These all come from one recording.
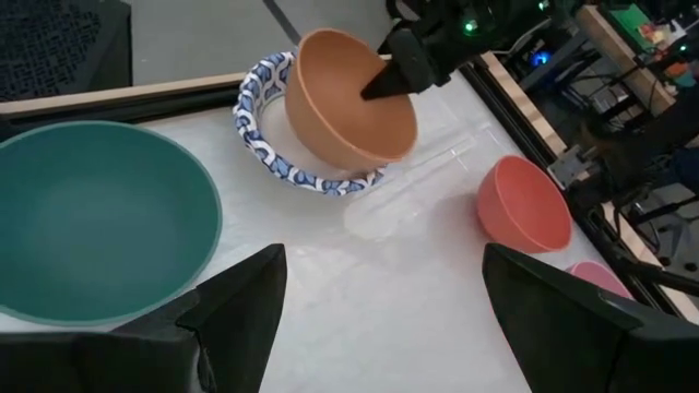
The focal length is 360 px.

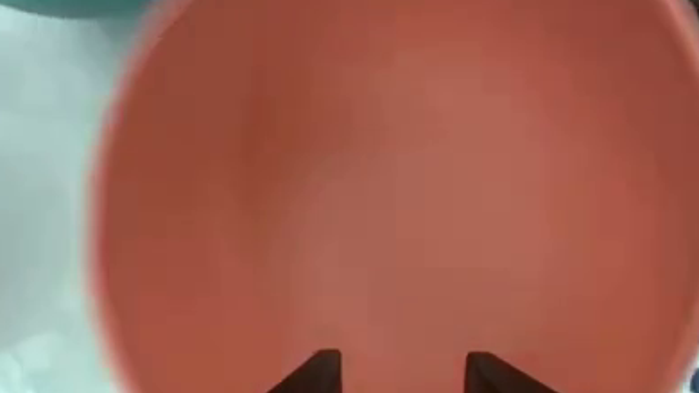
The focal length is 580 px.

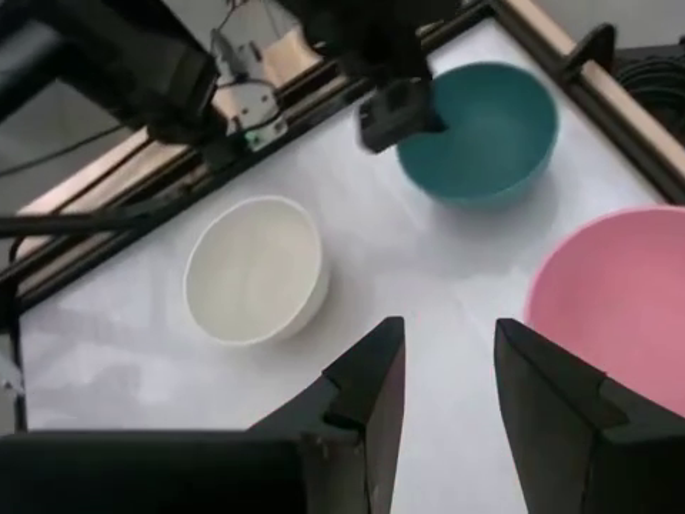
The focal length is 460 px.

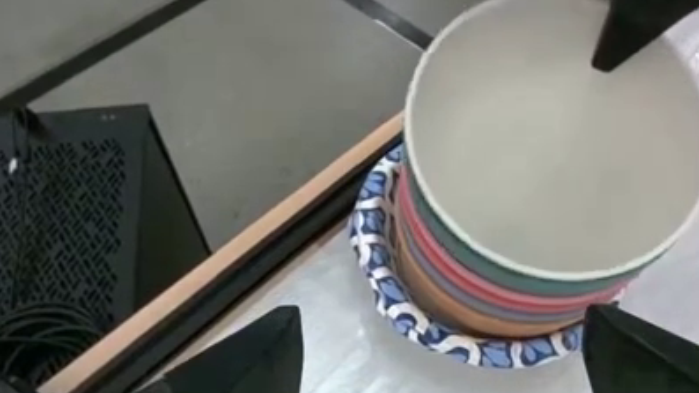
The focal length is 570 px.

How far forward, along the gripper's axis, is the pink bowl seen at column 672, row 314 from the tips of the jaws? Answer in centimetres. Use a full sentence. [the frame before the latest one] The forward offset of the pink bowl seen at column 672, row 314 from the gripper's fingertips along the approach axis is 18.3 centimeters.
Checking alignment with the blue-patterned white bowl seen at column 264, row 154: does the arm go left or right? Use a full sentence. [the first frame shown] The side of the gripper that the blue-patterned white bowl seen at column 264, row 154 is on is the left.
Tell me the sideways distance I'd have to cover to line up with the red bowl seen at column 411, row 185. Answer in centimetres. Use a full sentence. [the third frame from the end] I need to move sideways to line up with the red bowl seen at column 411, row 185, and the move is 1.2 centimeters right.
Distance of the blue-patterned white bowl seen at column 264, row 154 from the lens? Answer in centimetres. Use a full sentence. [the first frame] The depth of the blue-patterned white bowl seen at column 264, row 154 is 35.1 centimeters.
